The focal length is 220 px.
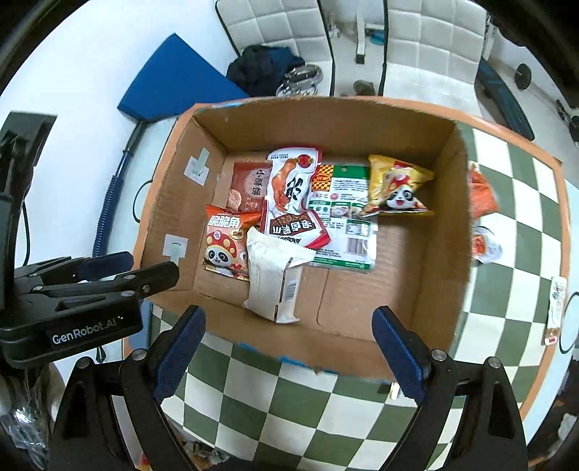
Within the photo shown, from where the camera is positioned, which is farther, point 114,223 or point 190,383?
point 114,223

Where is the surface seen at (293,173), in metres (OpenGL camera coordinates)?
(0.008, 0.097, -0.290)

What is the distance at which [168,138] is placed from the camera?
1.392ft

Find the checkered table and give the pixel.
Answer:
[525, 225]

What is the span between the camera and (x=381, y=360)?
18.2 centimetres

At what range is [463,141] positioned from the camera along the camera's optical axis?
14.4cm

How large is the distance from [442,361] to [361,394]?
0.789 feet

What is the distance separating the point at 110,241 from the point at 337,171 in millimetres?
549

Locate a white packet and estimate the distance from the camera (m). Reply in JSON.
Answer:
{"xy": [271, 279], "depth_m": 0.228}

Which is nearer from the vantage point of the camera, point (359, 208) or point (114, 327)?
point (114, 327)

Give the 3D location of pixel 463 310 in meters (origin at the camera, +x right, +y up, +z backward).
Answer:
(0.141, -0.051, -0.132)

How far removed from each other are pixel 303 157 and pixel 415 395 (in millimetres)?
285

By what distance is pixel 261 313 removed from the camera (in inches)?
9.98

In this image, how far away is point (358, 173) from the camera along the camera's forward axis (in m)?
0.27

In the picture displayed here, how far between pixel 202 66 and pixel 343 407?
895mm

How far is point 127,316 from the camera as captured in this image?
8.1 centimetres

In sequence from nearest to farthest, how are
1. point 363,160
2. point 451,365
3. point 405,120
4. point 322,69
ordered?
1. point 451,365
2. point 405,120
3. point 363,160
4. point 322,69

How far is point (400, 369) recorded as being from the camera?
0.07 metres

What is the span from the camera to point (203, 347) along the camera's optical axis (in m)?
0.32
